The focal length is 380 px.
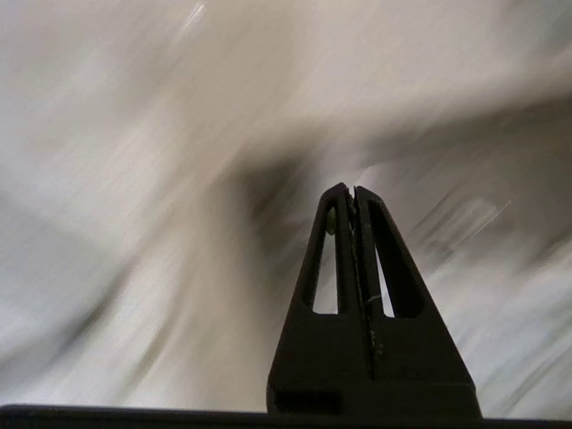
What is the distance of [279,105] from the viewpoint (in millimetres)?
232

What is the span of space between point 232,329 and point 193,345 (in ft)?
0.07

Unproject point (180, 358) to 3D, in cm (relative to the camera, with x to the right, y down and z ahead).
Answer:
(-5.6, 7.8, 21.0)

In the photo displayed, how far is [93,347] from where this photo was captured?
0.680ft

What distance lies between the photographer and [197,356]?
211mm

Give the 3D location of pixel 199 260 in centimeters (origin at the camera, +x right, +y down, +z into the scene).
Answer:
(-4.8, 2.6, 22.0)

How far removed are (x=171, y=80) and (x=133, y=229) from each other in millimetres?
86

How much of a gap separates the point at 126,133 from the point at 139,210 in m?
0.04

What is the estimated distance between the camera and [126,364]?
0.21 m

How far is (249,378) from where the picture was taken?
0.695 feet

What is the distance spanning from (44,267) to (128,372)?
7.2 cm

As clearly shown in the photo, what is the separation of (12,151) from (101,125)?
0.157 feet

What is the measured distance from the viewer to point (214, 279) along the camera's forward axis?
0.22m

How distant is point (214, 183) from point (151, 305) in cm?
7.6

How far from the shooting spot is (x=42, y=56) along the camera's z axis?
7.50 inches

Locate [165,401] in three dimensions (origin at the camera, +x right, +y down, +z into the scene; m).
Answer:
(-0.063, 0.099, 0.206)

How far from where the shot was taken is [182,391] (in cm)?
20.7

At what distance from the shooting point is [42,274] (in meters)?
0.21
